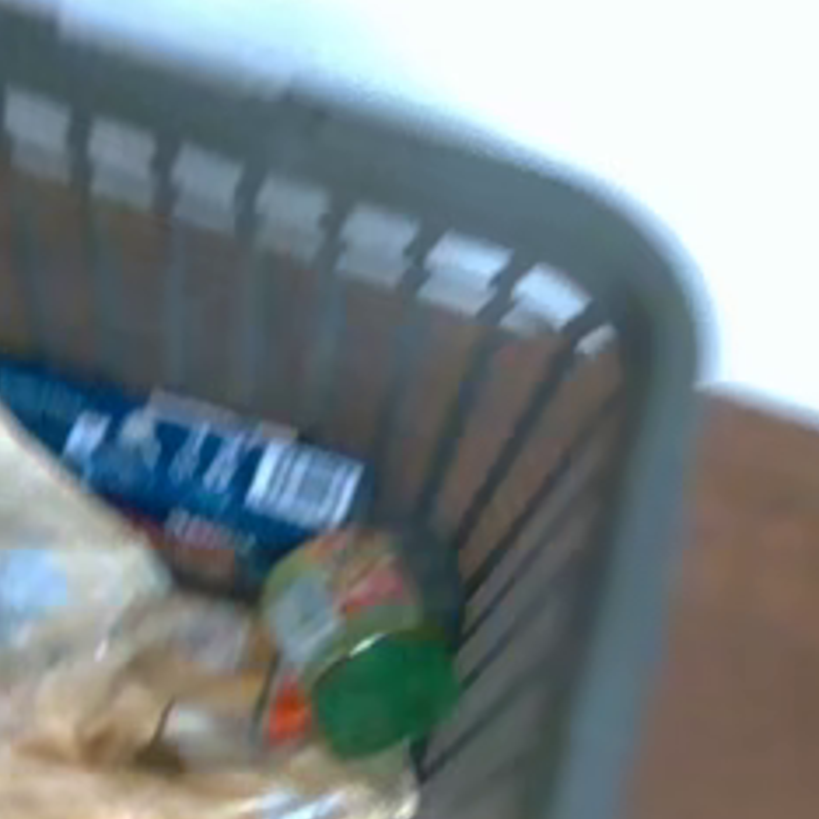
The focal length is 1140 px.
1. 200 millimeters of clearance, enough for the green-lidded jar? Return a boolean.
true
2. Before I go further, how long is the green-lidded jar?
I'd guess 99 millimeters.
